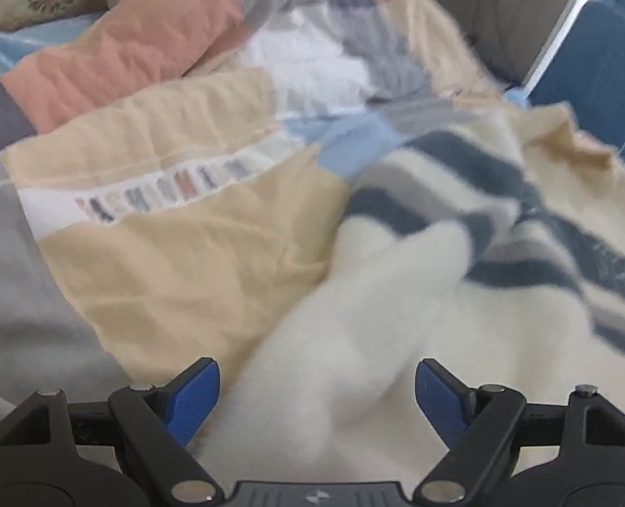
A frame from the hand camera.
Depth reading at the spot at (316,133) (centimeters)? 37.1 cm
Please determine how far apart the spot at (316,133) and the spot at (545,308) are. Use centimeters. 24.0 cm
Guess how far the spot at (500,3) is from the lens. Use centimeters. 112.3 cm
